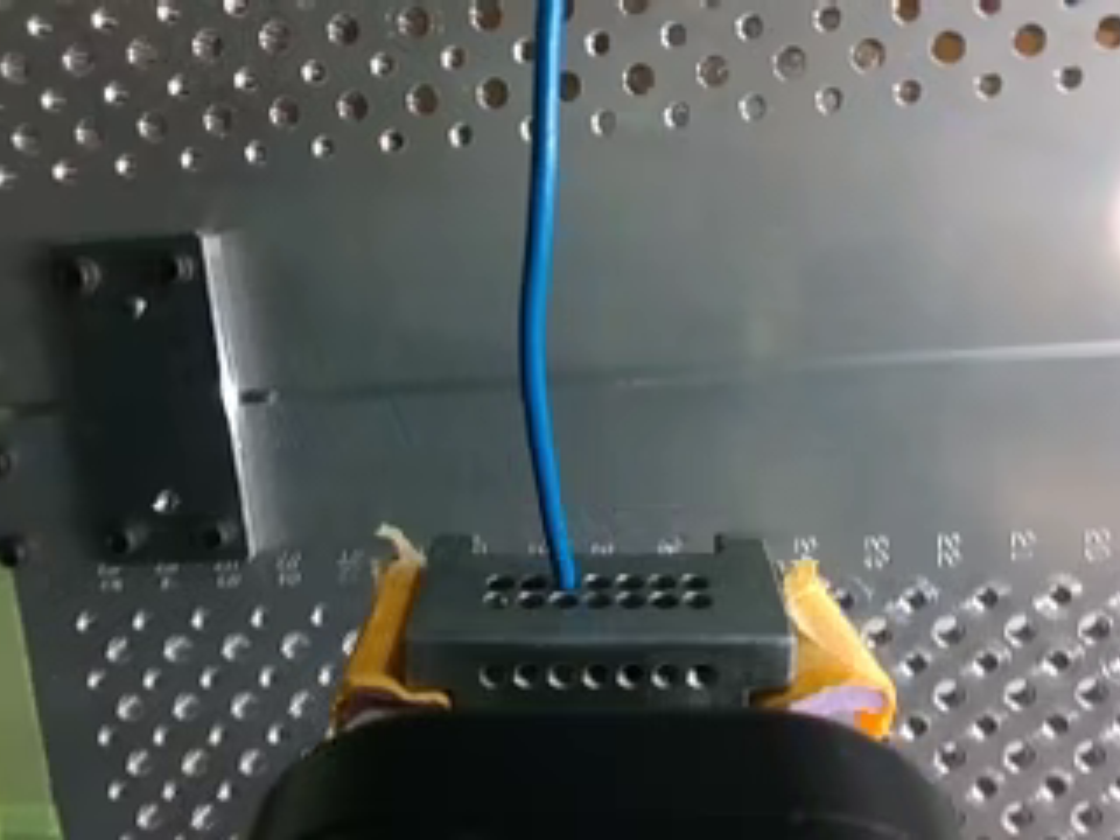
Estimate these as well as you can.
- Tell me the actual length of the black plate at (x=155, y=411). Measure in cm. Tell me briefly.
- From one end to the other, the black plate at (x=155, y=411) is roughly 9.7 centimeters.
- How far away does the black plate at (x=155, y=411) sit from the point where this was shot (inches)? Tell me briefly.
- Along the camera's viewing axis, the black plate at (x=155, y=411) is 12.6 inches out.
